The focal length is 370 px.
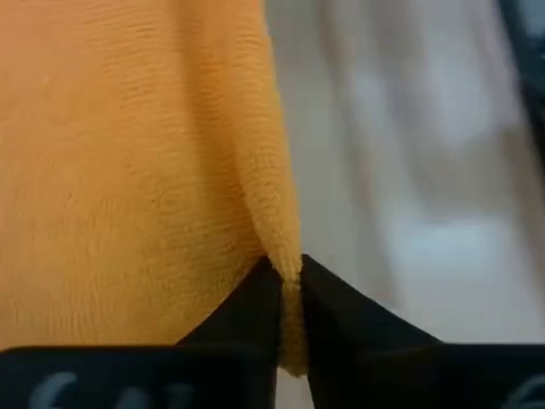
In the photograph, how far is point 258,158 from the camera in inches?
4.04

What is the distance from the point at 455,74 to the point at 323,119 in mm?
71

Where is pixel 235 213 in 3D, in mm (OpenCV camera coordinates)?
(-11, 2, 108)

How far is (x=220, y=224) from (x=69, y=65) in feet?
0.21

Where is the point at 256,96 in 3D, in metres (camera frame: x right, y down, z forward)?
(-0.005, -0.031, 0.105)

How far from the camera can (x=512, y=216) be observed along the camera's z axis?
15.9 centimetres

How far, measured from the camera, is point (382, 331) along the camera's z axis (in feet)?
0.21

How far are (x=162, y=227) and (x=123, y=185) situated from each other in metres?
0.02

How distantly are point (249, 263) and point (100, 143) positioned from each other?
0.184ft

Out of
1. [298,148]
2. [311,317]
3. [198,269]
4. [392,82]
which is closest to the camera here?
[311,317]

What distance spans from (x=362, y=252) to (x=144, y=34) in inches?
3.91

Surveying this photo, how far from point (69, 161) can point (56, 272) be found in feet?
0.10

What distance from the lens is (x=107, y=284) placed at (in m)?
0.10

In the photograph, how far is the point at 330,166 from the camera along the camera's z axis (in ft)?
0.42

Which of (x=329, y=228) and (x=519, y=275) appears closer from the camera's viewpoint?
(x=329, y=228)

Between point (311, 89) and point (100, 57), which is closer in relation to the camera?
point (100, 57)

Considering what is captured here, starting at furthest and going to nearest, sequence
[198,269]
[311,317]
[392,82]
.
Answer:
[392,82], [198,269], [311,317]

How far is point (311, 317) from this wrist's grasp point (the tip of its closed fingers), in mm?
29

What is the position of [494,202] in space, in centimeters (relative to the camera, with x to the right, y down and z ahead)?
(9.1, -0.1, 15.6)

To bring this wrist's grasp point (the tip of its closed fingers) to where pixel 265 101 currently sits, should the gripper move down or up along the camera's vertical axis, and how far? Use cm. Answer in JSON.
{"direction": "up", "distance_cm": 4.9}

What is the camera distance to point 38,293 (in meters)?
0.09

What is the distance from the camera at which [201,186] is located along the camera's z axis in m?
0.11

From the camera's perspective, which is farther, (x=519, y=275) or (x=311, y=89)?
(x=519, y=275)

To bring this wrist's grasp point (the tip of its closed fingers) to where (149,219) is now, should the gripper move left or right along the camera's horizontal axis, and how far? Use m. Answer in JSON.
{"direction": "left", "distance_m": 0.039}

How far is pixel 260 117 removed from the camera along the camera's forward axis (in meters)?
0.10

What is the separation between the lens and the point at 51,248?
0.10 meters

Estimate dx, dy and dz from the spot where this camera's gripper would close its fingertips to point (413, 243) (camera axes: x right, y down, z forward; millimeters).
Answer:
(48, -6, 27)
